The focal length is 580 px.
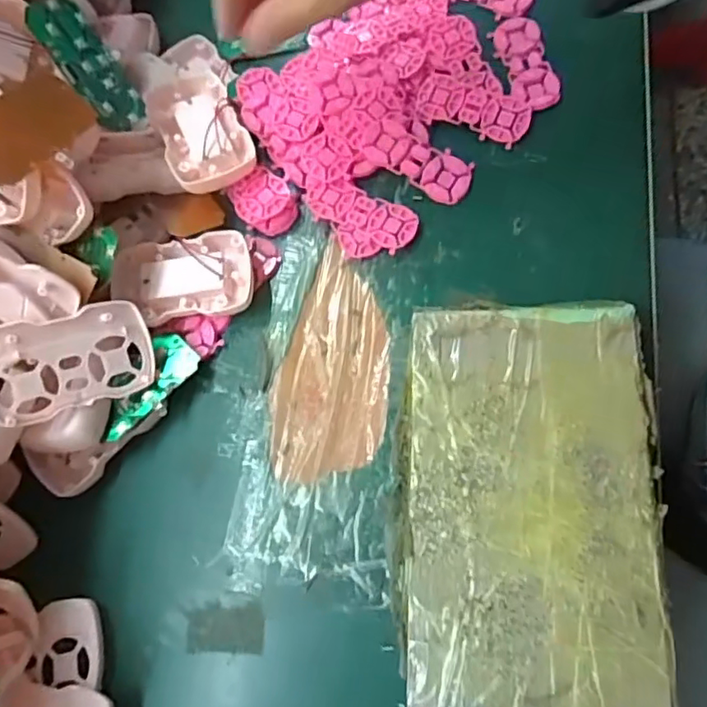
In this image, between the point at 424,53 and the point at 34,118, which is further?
the point at 424,53

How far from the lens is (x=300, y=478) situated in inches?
13.37

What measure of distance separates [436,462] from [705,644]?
0.227 metres

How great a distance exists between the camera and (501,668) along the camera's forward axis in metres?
0.270

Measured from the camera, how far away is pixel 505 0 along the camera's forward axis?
409mm

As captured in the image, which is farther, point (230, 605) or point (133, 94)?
point (133, 94)

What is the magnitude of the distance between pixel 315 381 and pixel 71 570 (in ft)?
0.598

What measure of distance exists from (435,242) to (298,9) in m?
0.150

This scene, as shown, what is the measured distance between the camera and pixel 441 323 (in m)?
0.326

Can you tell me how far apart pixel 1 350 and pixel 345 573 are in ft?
0.719

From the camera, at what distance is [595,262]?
346mm

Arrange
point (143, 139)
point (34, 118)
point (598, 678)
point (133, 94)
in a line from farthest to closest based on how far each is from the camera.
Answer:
point (143, 139) > point (133, 94) > point (34, 118) > point (598, 678)

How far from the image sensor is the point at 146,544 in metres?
0.351

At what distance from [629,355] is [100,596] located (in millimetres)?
327

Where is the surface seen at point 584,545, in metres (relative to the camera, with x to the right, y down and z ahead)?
(0.112, 0.093, 0.277)

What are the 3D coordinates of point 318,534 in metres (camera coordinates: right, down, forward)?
(-0.019, 0.102, 0.330)

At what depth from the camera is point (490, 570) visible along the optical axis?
28.3cm

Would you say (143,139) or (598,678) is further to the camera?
(143,139)

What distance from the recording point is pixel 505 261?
1.155ft

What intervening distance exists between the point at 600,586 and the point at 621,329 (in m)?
0.129

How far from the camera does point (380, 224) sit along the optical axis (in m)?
0.370

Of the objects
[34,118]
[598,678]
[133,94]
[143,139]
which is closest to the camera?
[598,678]

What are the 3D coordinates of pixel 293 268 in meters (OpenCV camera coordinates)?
(-0.039, -0.056, 0.381)
